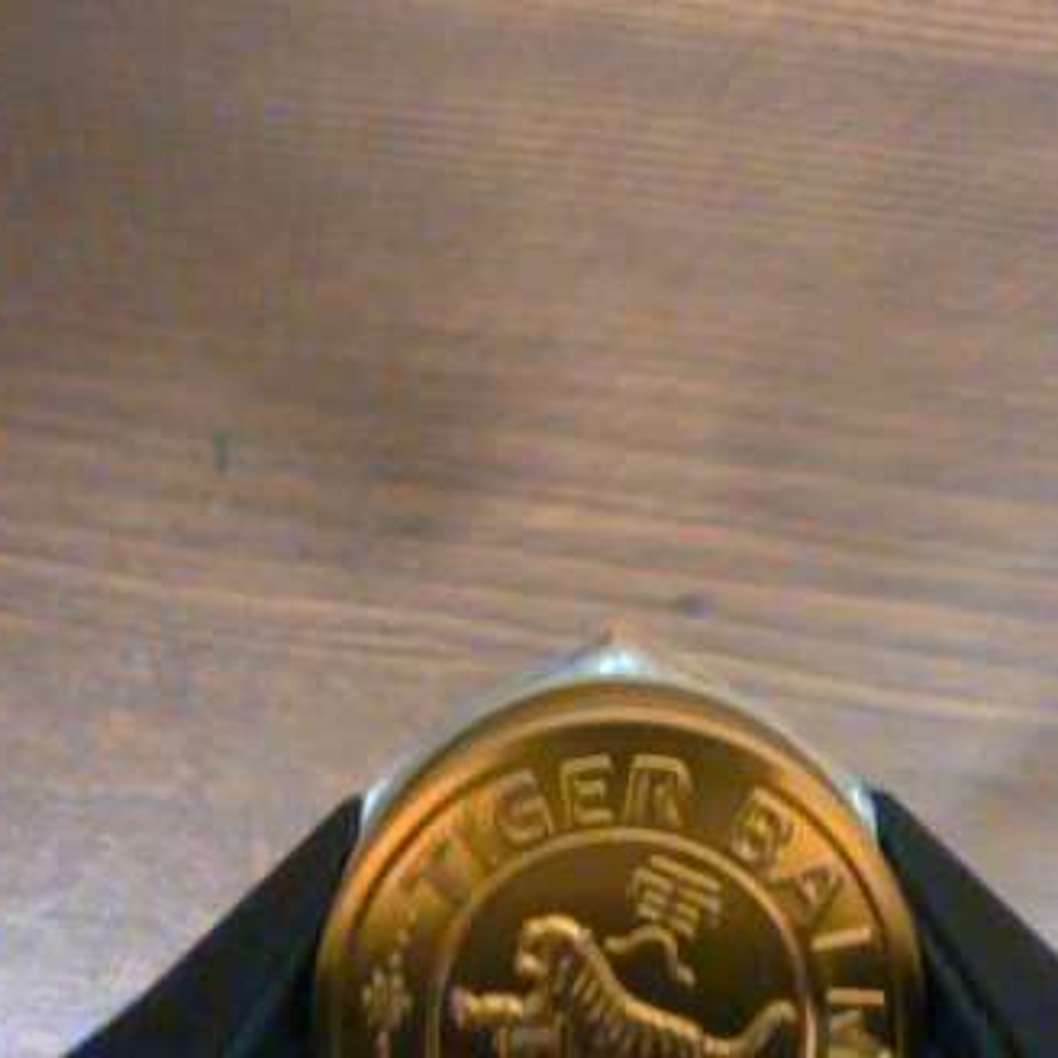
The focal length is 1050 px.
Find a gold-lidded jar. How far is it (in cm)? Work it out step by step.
Location: (620, 895)
Edge pixels: (359, 846), (875, 846)
Span in pixels = 875 - 359 = 516 px
Real span ≈ 3.5 cm
Depth = focal length · real span / span in pixels = 1050 · 3.5 / 516 = 7.1 cm
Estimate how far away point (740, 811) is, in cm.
7.0
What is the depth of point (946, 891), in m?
0.07
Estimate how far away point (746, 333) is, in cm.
16.4
